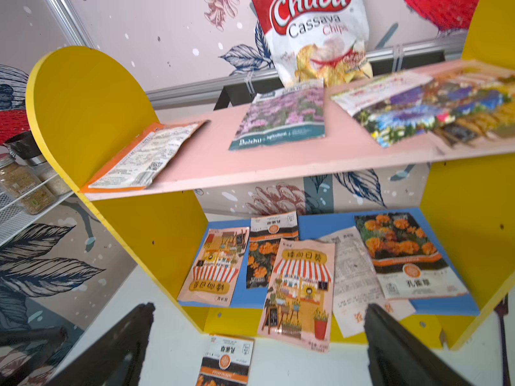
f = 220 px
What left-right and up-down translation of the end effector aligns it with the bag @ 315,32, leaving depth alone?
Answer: Right 9.2 cm, then up 14.3 cm
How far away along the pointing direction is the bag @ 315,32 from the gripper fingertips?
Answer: 34.8 cm
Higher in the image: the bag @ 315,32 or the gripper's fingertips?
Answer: The bag @ 315,32
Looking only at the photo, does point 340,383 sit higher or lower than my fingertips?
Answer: Lower
